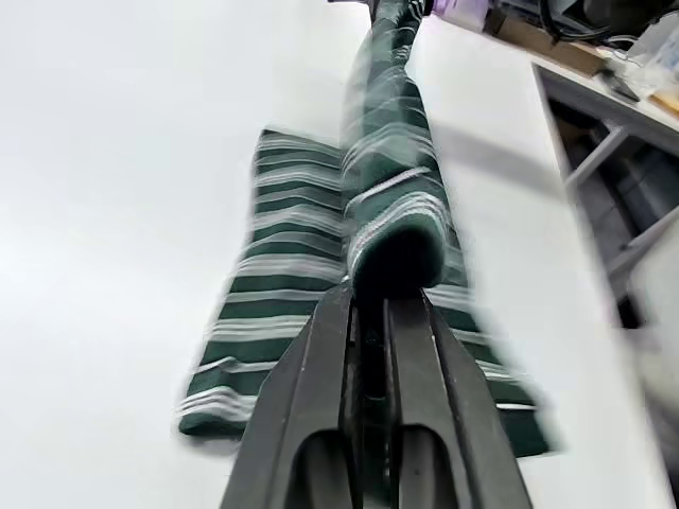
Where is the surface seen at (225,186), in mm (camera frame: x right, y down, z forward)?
(-90, -62, 229)

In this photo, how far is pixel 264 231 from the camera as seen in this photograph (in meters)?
0.20

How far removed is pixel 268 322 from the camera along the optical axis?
163mm

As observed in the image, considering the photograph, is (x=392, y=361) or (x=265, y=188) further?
(x=265, y=188)

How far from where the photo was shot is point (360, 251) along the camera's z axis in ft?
0.25

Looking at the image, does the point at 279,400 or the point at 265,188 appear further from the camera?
the point at 265,188

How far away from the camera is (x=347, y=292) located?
0.08m

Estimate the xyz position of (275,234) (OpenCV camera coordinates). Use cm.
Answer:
(-4.8, -2.4, 20.3)

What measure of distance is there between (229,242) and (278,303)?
6.0 cm

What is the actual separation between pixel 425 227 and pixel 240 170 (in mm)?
206

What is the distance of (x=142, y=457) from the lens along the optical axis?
0.13 meters

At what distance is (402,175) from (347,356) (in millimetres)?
50

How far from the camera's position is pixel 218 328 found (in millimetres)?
164

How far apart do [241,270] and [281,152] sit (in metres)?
0.12

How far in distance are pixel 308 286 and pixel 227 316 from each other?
4.5 centimetres

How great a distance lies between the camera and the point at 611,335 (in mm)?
262

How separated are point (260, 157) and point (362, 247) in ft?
0.68

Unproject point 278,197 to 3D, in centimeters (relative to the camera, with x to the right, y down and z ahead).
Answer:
(-5.2, -5.2, 22.5)

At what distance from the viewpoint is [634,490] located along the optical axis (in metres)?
0.19

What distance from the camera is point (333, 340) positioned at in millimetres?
65
